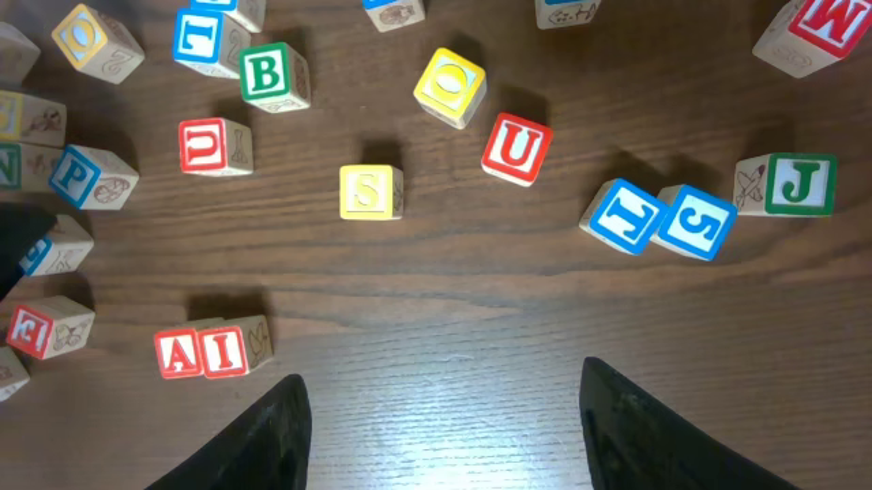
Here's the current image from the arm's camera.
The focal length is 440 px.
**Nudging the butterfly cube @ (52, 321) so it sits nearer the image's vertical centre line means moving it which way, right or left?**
right

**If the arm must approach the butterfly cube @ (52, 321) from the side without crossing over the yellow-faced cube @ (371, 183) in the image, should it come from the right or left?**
left

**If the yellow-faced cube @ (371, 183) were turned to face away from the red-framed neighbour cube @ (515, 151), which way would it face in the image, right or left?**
left

